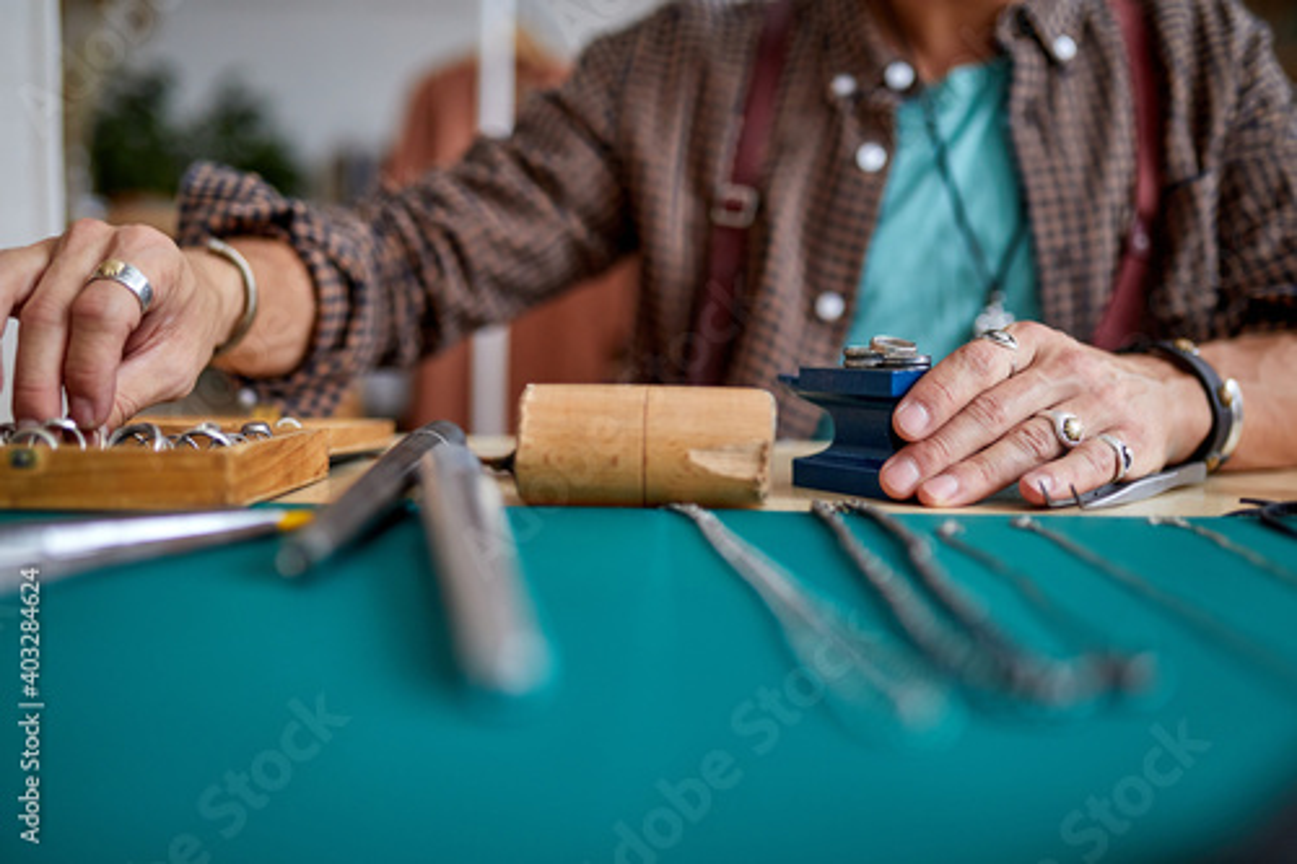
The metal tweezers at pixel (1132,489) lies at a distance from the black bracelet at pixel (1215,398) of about 9.5 centimetres.
